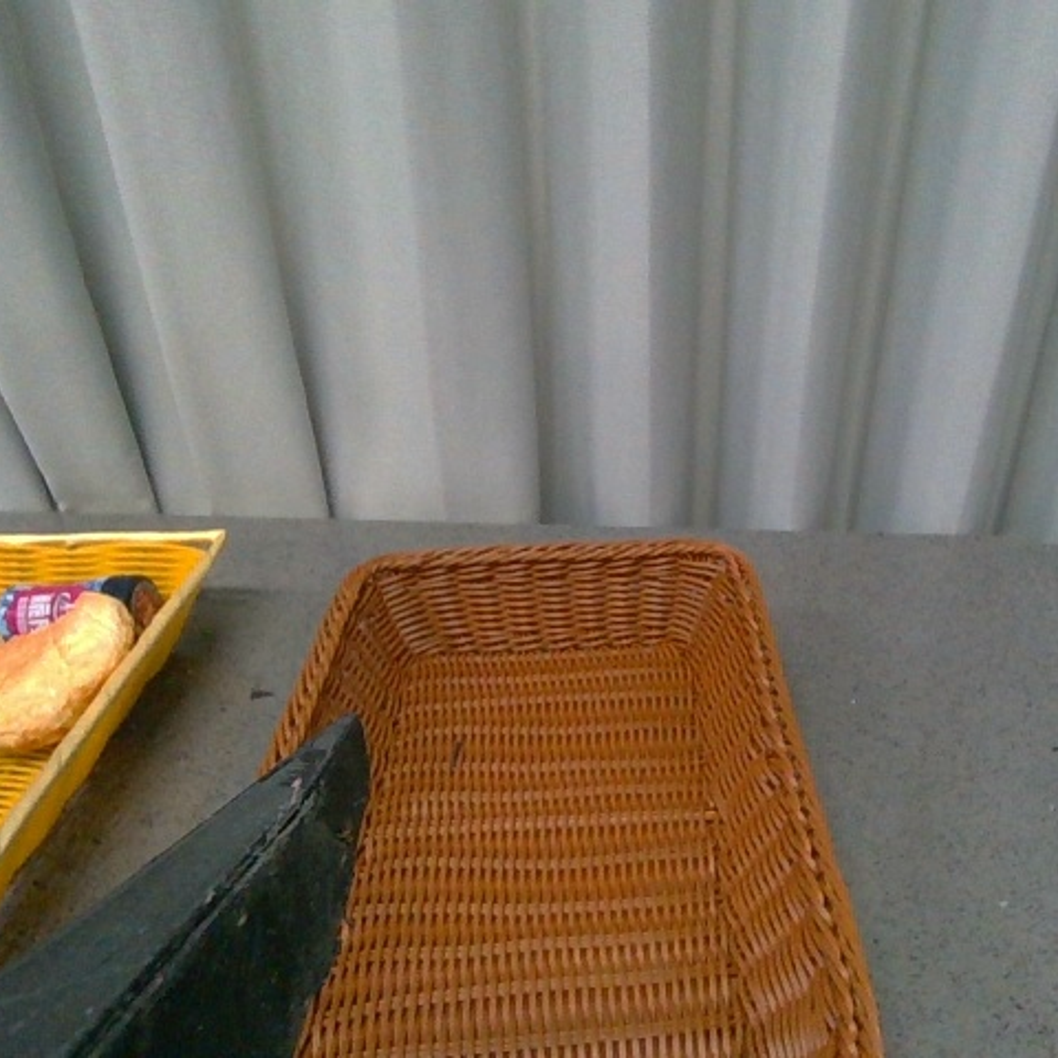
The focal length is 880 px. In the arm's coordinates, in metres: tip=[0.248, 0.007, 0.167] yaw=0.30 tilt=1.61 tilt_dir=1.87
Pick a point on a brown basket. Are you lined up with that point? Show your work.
Brown basket: pixel (554, 794)
Where the gripper would land if lowered vertically: below the picture
Offset right in the picture ≈ -0.059 m
Offset up in the picture ≈ 0.258 m
Picture right, in the arm's axes = (cos(yaw), sin(yaw)) = (cos(0.30), sin(0.30)) = (0.955, 0.296)
Picture up, in the arm's axes = (-sin(yaw), cos(yaw)) = (-0.296, 0.955)
Move = offset right × picture right + offset up × picture up = -0.059 × (0.955, 0.296) + 0.258 × (-0.296, 0.955) = (-0.133, 0.229) m
New position = tip + move = (0.248, 0.007) + (-0.133, 0.229) = (0.115, 0.236) m
Length of the move = √((-0.133)² + 0.229²) = 0.265 m
Lined up (within 0.02 m)? 0.265 ≥ 0.02, so no
